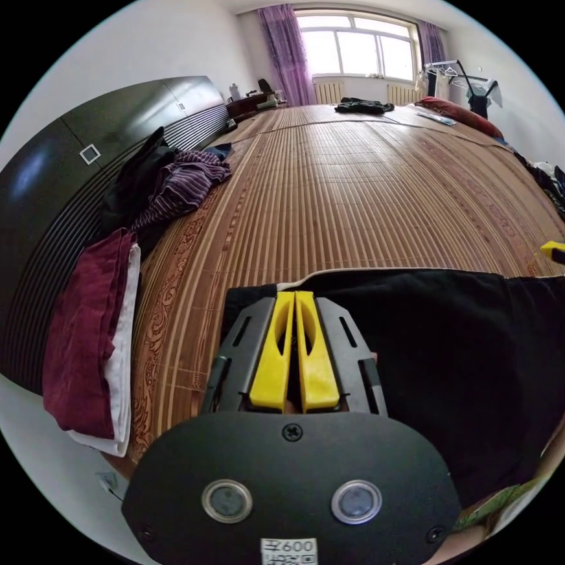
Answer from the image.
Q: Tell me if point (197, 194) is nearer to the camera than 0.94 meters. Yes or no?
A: Yes
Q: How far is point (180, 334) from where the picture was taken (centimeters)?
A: It's 32.5 centimeters away.
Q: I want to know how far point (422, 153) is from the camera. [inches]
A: 21.8 inches from the camera.
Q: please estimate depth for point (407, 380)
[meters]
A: Depth: 0.180 meters.
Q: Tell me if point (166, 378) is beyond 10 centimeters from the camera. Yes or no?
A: Yes
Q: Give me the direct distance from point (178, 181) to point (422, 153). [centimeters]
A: 101.9 centimeters
